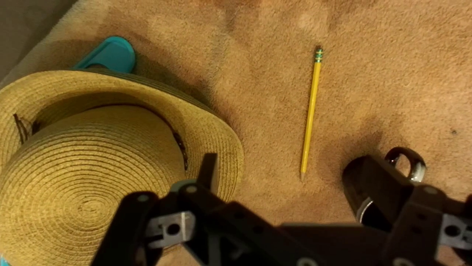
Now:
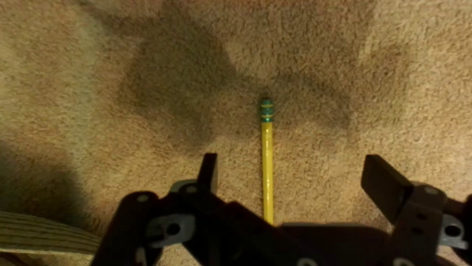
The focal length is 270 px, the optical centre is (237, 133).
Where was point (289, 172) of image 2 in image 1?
[326, 96]
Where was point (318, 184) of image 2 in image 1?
[341, 106]
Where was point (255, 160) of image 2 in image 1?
[307, 86]
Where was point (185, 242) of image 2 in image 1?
on the gripper
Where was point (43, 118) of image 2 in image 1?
[197, 48]
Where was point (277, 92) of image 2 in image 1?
[326, 46]
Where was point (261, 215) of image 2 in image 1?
[305, 121]
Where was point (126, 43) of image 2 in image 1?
[248, 10]
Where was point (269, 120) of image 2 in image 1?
[319, 61]
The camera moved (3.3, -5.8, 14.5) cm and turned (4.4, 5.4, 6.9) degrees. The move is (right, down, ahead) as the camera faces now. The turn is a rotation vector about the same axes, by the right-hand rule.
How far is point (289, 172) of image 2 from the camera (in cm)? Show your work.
Same point in image 1: (326, 96)
Lens distortion: small
With the camera's turn undone = (326, 96) rotated by (-4.4, -5.4, -6.9) degrees = (294, 109)
Disparity in y = 109 − 172 = -63 px
Pixels from centre = 109 − 133 = -24 px
Depth = (focal length × move down − pixels from centre × move ahead) / disparity = (270 × (-5.8) − (-24) × 14.5) / (-63) = (-1566 − (-348)) / (-63) = -1218 / (-63) = 19.3 cm
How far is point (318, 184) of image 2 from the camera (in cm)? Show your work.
Same point in image 1: (341, 106)
Lens distortion: small
With the camera's turn undone = (341, 106) rotated by (-4.4, -5.4, -6.9) degrees = (310, 117)
Disparity in y = 117 − 184 = -67 px
Pixels from centre = 117 − 133 = -16 px
Depth = (focal length × move down − pixels from centre × move ahead) / disparity = (270 × (-5.8) − (-16) × 14.5) / (-67) = (-1566 − (-232)) / (-67) = -1334 / (-67) = 19.9 cm
